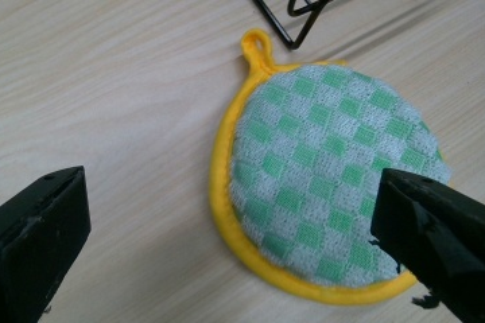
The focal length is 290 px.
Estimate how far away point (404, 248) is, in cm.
7.8
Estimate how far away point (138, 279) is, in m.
0.14
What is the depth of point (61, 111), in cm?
16.1
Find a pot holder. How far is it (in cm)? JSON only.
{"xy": [319, 127], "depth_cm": 13.7}
